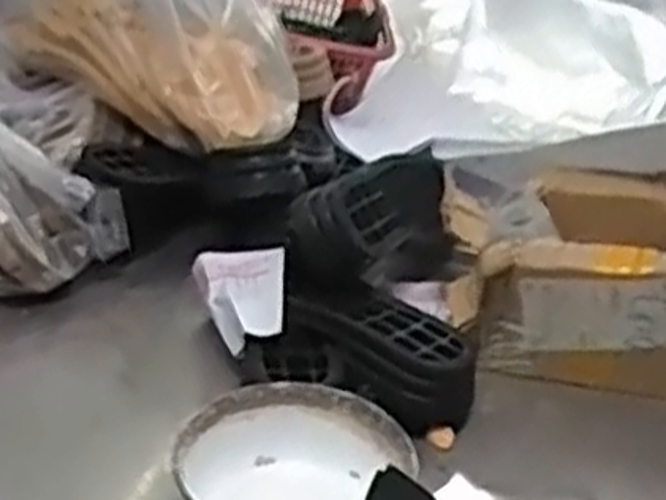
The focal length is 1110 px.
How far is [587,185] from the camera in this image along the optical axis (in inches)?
37.95

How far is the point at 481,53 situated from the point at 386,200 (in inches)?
25.37

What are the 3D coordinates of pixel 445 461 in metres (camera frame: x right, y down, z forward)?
(0.083, 0.156, 0.815)

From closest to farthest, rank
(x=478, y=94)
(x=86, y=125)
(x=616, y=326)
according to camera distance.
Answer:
(x=616, y=326) → (x=86, y=125) → (x=478, y=94)

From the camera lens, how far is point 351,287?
89.6 centimetres

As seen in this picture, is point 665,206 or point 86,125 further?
point 86,125

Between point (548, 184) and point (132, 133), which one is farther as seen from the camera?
point (132, 133)

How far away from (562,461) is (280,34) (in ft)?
2.13

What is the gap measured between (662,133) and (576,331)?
200 millimetres

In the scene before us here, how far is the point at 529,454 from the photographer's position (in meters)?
0.82

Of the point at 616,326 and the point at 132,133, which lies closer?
the point at 616,326

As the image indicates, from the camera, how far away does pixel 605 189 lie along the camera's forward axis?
0.96 m

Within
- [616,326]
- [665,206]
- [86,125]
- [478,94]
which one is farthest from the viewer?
[478,94]

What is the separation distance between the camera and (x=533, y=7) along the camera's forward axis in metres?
1.63

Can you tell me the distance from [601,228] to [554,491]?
0.26 m

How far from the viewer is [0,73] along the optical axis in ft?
3.57

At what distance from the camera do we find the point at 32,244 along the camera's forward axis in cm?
97.8

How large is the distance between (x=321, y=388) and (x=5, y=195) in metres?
0.37

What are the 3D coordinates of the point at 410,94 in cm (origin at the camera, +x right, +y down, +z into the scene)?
(9.7, -19.4, 138.9)

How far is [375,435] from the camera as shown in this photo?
0.77m

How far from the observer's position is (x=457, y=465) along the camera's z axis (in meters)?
0.81

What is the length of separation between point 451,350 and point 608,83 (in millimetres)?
755

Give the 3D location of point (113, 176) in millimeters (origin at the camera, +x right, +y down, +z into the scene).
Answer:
(-203, -68, 1025)
